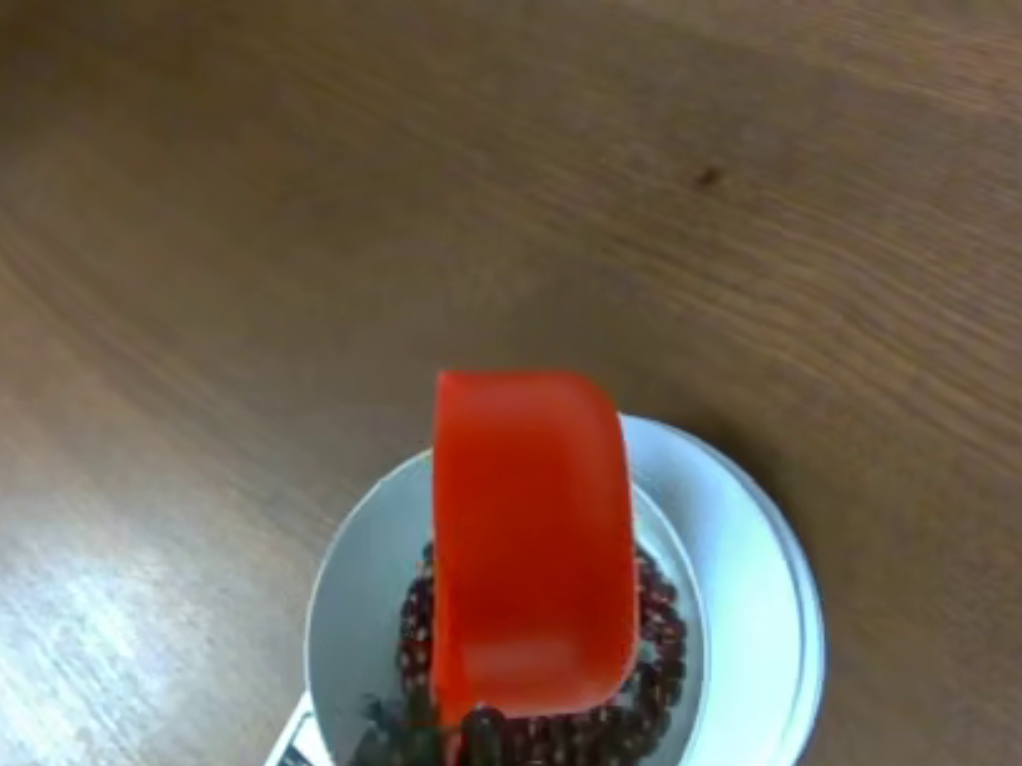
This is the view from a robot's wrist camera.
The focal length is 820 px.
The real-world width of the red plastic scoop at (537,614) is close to twenty-eight millimetres.
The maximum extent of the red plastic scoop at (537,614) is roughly fifty millimetres.
